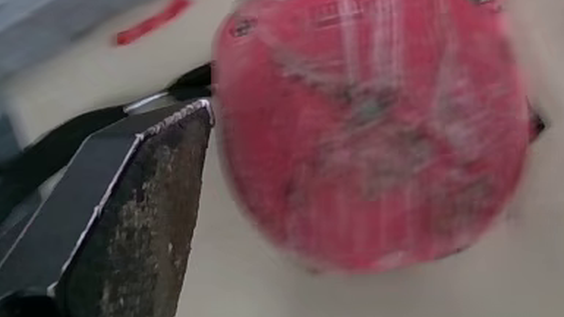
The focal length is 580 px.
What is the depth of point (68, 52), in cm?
12.5
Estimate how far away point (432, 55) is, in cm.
10.3
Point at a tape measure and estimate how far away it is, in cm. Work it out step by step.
Position in the image: (375, 122)
Edges: (224, 150), (525, 86)
Apparent size = √((525 − 224)² + (150 − 86)²) = 308 px
Real size ≈ 5.3 cm
Depth = focal length × real size ÷ apparent size = 580 × 5.3 ÷ 308 = 10.0 cm
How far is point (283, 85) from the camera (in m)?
0.102
